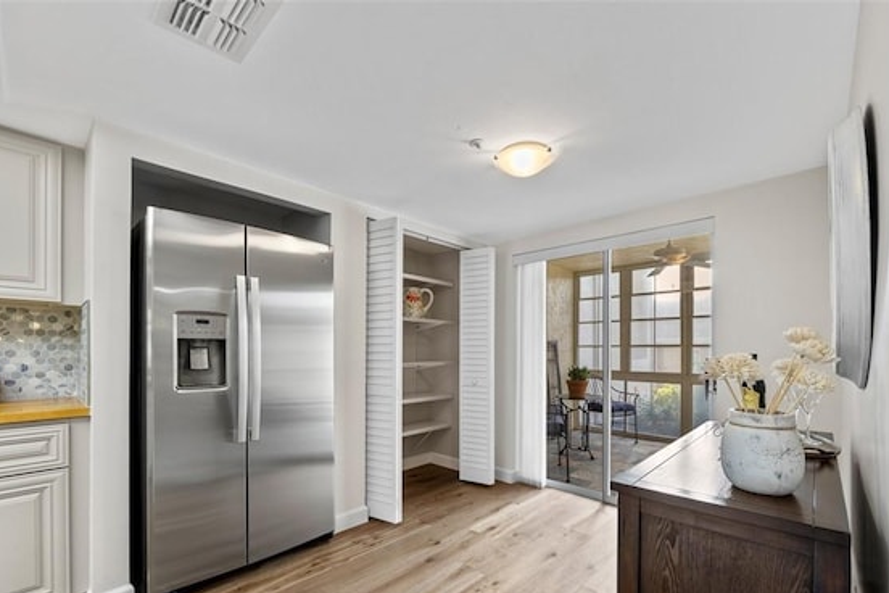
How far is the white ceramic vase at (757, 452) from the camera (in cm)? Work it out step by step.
Endpoints: (762, 413), (762, 495)
Actual size: about 21.5 cm
Apparent size = 495 - 413 = 82 px
Focal length: about 420 px
Depth = focal length * actual size / apparent size = 420 * 21.5 / 82 = 110.1 cm
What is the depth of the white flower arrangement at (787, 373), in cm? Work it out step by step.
Endpoints: (729, 398), (837, 357)
Actual size: about 31.3 cm
Apparent size = sqrt((837 - 729)^2 + (398 - 357)^2) = 116 px
Depth = focal length * actual size / apparent size = 420 * 31.3 / 116 = 113.3 cm
